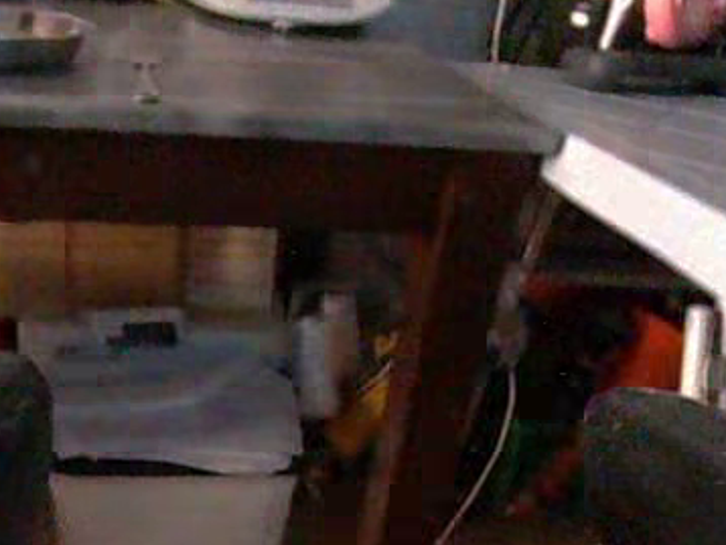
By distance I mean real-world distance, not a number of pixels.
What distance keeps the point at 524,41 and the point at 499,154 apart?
549mm

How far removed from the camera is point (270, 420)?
3.371 ft

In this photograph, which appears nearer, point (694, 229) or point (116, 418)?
point (694, 229)

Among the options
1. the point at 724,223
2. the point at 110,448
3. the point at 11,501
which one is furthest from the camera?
the point at 110,448

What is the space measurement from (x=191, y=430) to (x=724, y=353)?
23.51 inches

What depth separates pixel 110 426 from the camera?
3.178 ft

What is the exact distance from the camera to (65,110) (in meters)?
0.548

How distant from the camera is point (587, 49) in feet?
2.801

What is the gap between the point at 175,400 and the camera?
1021 mm

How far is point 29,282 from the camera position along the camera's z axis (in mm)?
1067

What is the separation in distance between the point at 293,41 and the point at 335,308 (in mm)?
429

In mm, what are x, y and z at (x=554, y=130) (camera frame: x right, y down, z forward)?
(142, -105, 652)

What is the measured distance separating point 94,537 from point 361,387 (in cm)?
41.5

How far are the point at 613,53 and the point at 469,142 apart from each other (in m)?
0.294

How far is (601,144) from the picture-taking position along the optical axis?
629 mm

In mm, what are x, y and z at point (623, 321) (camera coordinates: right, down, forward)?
(355, 70, 1175)

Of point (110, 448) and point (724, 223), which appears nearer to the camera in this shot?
point (724, 223)

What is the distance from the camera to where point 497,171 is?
657 mm

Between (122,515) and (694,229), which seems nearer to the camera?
(694,229)

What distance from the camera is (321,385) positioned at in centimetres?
114.1

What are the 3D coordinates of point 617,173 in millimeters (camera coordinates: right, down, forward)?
(171, -66, 590)

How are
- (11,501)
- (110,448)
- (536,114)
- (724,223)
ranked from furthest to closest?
(110,448) → (536,114) → (724,223) → (11,501)
